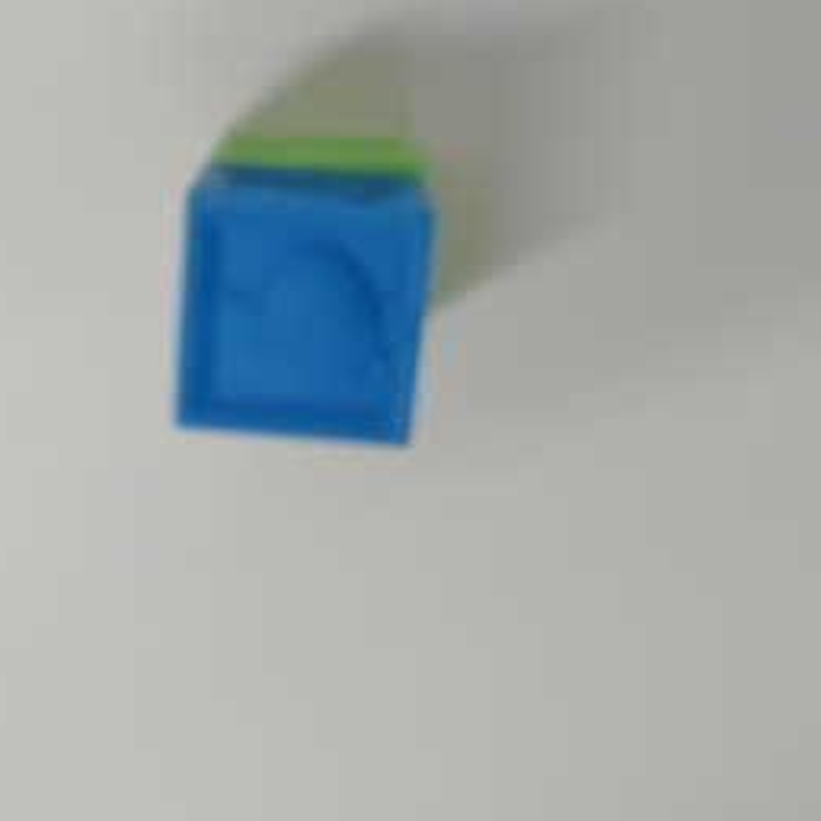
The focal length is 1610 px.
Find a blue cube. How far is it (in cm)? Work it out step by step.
Position in the image: (308, 269)
Opposite edges: (187, 293), (422, 310)
Size in the image = √((422 - 187)² + (310 - 293)²) = 236 px
True size ≈ 5.2 cm
Distance from the camera = focal length × true size / size in the image = 1610 × 5.2 / 236 = 35.5 cm
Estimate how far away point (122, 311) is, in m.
0.462
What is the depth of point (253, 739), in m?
0.501
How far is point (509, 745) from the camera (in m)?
0.500
